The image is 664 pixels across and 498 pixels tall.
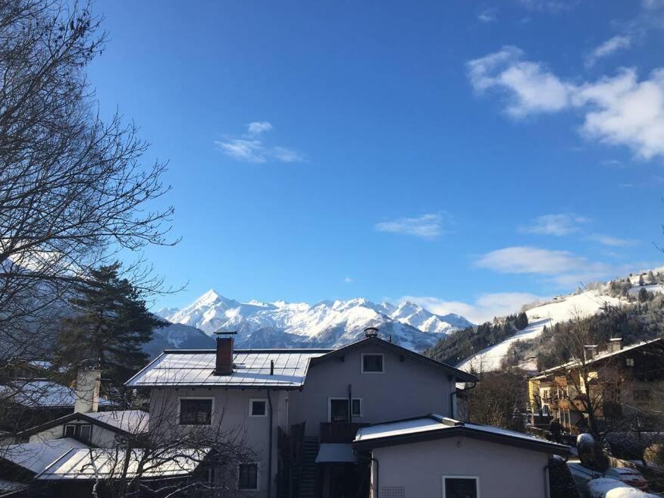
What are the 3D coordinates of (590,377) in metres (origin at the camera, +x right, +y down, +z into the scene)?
(17.19, 8.58, 39.28)

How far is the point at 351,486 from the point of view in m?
25.8

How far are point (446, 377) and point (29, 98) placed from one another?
2419 cm

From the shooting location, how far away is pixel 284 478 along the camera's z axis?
25.5 meters

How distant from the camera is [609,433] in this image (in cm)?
3495

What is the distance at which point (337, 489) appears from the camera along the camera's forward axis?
2598cm

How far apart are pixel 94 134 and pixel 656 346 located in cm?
3552

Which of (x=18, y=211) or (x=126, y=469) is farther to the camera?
(x=126, y=469)

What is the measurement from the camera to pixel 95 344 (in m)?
12.0

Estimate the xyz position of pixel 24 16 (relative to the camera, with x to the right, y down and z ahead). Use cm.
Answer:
(-439, -333, 847)

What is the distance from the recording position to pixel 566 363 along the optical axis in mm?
41095

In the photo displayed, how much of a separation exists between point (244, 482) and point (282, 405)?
12.0 ft

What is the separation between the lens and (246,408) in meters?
25.8

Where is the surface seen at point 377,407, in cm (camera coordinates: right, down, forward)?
(220, 772, 2875)

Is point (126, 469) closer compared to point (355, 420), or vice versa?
point (126, 469)

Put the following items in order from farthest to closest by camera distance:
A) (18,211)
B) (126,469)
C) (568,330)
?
(568,330)
(126,469)
(18,211)

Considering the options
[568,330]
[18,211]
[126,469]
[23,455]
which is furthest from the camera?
[568,330]

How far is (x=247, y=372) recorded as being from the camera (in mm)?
27617

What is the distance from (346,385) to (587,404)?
523 inches

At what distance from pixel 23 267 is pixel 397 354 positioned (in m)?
22.2

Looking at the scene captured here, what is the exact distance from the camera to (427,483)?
19862mm

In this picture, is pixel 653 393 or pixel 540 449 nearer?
pixel 540 449

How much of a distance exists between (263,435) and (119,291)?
18.0m
